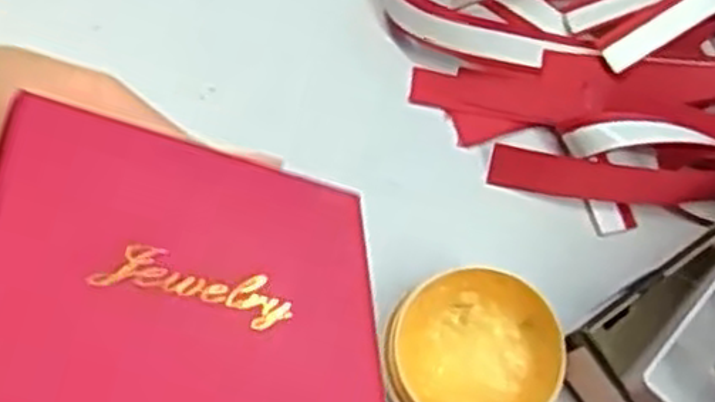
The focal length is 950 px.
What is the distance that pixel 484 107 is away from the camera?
358 millimetres

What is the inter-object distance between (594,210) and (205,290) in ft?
0.625

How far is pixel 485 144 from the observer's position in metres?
0.351

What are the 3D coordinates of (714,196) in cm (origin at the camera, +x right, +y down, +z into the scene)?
(12.7, -0.2, 34.9)

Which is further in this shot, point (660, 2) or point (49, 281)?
point (660, 2)

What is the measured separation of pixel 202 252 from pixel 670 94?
21.5 cm

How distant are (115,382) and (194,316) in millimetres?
23

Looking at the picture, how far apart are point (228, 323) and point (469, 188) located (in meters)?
0.166

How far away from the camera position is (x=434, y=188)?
346mm

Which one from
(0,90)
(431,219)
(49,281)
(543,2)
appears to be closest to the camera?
(49,281)

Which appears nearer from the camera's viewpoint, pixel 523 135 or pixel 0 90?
pixel 0 90

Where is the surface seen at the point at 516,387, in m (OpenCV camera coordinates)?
(0.050, 0.059, 0.305)

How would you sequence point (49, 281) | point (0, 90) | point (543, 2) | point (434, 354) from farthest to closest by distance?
1. point (543, 2)
2. point (434, 354)
3. point (0, 90)
4. point (49, 281)

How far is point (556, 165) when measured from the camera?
1.121ft

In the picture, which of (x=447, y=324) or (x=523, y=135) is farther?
(x=523, y=135)

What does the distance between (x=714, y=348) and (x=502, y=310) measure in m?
0.080

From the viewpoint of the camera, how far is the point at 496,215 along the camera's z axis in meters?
0.345

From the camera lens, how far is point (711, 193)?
34.6 cm

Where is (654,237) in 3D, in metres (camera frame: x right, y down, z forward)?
(0.107, 0.013, 0.354)

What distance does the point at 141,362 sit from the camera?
18.3 cm

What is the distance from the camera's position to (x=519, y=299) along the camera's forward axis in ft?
1.019

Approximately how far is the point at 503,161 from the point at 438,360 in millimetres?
80

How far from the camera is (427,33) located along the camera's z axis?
350 millimetres
